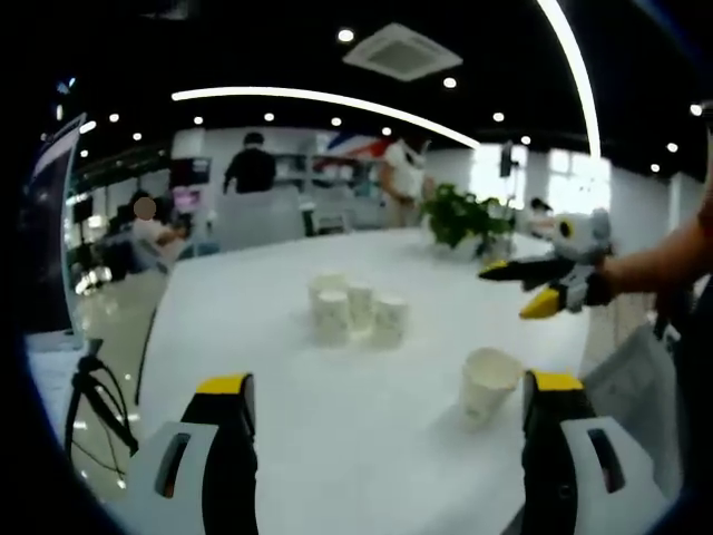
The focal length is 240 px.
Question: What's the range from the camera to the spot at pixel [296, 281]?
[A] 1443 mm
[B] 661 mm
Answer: [B] 661 mm

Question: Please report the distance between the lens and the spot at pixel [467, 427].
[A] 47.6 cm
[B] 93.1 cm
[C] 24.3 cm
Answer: [C] 24.3 cm

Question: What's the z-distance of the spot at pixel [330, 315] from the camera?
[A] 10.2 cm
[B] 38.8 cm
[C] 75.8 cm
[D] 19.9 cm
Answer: [B] 38.8 cm

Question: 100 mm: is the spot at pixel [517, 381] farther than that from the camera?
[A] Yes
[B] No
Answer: [A] Yes

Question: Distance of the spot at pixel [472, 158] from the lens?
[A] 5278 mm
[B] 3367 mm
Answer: [A] 5278 mm

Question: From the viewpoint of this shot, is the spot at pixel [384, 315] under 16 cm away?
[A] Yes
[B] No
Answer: [B] No

